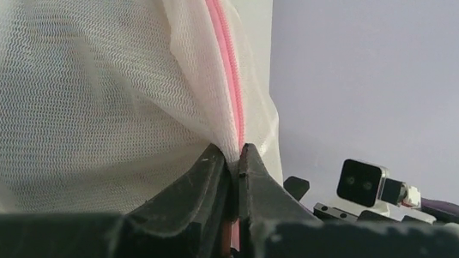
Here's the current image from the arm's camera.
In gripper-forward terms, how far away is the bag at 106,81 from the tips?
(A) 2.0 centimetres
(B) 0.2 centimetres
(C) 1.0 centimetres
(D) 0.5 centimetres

A

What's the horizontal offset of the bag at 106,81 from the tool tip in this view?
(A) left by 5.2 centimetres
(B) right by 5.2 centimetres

A

